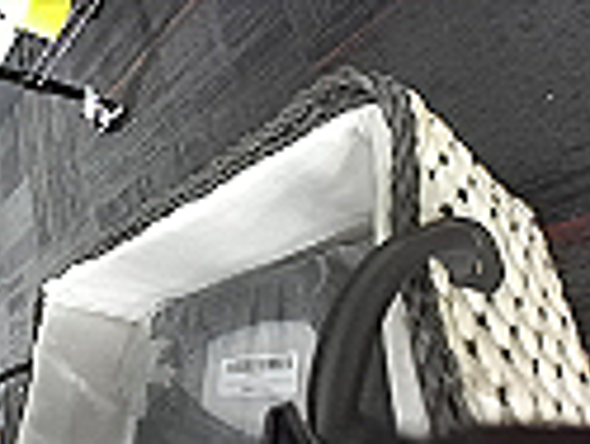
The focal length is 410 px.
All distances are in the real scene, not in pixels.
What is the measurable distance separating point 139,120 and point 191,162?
0.212 m

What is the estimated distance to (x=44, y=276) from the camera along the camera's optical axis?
1111 mm

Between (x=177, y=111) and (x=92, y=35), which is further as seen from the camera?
(x=92, y=35)

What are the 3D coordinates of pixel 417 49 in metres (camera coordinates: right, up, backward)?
(0.147, 0.210, -0.525)

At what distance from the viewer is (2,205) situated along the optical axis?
1.336 meters

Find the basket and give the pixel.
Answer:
(502, 314)

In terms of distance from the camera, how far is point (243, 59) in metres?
0.697

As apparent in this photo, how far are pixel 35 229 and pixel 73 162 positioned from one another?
11.51 inches

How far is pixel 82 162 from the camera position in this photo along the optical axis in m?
1.010

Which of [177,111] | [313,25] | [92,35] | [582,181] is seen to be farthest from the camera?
[92,35]

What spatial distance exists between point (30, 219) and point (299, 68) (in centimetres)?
102.5

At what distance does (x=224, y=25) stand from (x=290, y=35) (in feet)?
0.526

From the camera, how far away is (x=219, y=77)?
72.8cm

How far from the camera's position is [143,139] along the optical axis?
856 mm

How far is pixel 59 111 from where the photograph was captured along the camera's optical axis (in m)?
1.097

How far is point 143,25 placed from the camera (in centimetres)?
87.8

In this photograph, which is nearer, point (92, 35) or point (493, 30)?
point (493, 30)

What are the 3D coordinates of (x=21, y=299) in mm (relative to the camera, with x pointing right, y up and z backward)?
(-858, -245, -1194)
